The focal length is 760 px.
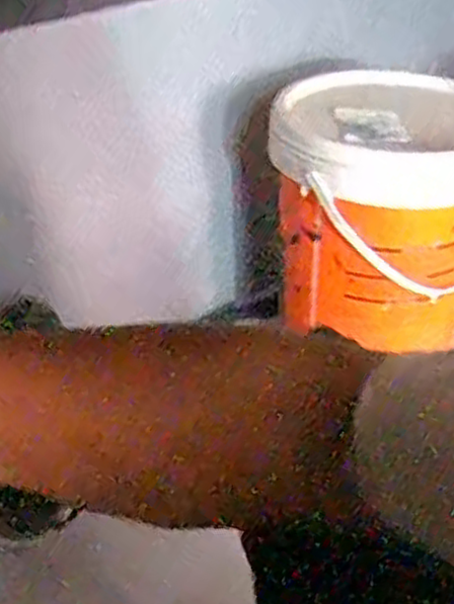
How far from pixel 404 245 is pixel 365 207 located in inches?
2.85

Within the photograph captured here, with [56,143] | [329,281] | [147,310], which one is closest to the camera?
[329,281]

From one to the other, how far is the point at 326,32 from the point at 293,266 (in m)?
0.31

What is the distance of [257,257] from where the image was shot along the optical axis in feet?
3.55

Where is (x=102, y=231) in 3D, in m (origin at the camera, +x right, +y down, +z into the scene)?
(-0.186, -0.104, 1.182)

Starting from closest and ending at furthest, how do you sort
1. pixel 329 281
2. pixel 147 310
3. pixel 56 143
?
pixel 329 281 → pixel 56 143 → pixel 147 310

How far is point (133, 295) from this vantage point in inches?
48.63

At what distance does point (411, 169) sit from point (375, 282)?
14.7 centimetres

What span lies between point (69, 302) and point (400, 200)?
1.895 feet

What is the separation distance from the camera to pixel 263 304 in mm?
1132

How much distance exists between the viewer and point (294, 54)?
1083mm

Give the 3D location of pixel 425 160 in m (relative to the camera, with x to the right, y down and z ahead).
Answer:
(0.227, -0.162, 0.891)

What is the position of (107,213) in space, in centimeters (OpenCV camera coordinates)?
(-17.5, -12.8, 116.3)

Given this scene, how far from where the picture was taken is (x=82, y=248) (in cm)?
120.8

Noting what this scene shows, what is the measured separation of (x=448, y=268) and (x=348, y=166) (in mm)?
208

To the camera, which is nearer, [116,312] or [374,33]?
[374,33]

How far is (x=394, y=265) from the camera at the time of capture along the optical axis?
94.5 centimetres

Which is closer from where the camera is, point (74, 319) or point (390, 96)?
point (390, 96)

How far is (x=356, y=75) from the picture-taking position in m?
1.12

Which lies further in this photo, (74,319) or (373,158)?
(74,319)

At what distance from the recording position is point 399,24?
947 millimetres

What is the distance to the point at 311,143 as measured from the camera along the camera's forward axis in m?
0.90

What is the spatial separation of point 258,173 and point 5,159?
1.304ft
